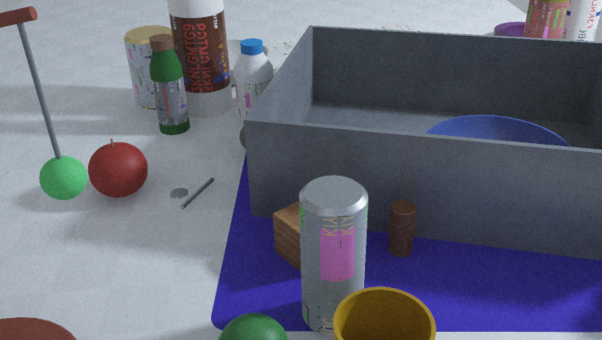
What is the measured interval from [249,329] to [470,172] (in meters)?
0.259

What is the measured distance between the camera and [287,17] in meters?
1.233

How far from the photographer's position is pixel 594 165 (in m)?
0.506

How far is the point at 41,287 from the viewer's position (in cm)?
54.5

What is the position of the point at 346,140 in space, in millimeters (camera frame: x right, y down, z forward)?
(44, -29, 552)

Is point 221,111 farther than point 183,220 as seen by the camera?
Yes

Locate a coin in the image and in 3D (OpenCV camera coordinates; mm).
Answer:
(178, 193), at (-144, 27, 669)

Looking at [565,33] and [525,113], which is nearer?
[525,113]

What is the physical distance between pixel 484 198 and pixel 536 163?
0.059 m

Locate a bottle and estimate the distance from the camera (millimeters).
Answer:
[168, 86], 754 millimeters

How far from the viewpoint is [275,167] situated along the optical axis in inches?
23.18

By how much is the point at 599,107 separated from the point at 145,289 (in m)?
0.596

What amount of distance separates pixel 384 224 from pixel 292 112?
22.1cm

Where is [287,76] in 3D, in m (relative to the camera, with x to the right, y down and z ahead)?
(-0.016, -0.115, 0.697)

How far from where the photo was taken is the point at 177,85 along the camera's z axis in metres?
0.761

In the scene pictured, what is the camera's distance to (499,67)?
77.4 centimetres

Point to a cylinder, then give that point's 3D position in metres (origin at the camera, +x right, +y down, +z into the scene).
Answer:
[402,228], at (0.097, 0.056, 0.547)

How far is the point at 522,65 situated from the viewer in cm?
76.5

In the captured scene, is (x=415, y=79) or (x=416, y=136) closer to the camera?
(x=416, y=136)

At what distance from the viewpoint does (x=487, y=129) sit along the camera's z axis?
0.712 meters
